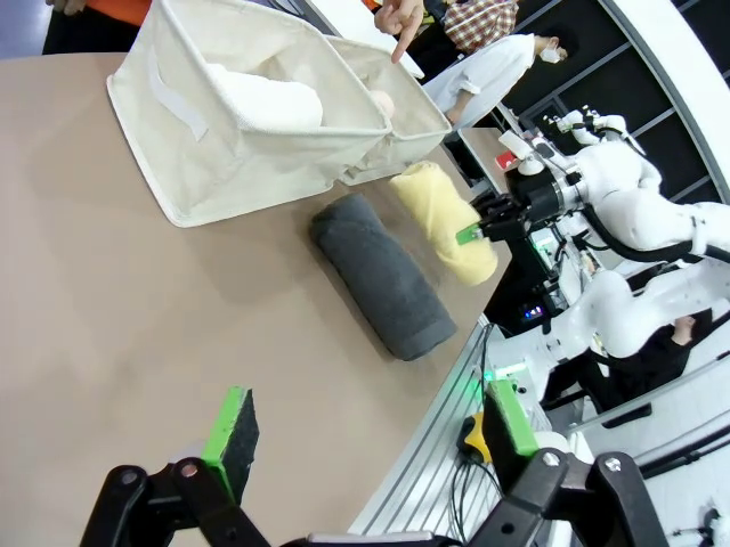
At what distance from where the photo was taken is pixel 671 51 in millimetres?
2681

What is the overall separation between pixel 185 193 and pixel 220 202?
0.134 feet

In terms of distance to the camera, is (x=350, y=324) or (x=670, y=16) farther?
(x=670, y=16)

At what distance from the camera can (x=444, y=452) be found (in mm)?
729

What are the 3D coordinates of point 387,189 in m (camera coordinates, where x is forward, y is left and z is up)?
(0.726, -0.041, 0.161)

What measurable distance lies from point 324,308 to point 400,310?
86 mm

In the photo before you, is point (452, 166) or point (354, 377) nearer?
point (354, 377)

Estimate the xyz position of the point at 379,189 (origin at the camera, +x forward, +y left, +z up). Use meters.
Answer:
(0.702, -0.026, 0.156)

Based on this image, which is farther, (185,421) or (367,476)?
(367,476)

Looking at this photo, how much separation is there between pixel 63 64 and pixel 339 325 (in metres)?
0.450

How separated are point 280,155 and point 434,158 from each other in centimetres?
69.7

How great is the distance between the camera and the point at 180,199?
36.3 centimetres

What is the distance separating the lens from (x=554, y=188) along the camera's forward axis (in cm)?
57.6

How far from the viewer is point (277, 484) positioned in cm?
31.8

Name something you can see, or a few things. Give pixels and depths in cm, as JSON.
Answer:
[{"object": "grey towel", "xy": [382, 277], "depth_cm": 46.8}]

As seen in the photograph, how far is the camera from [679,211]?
48.3 cm

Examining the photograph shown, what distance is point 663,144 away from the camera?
3145 mm

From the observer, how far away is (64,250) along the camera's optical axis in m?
0.272
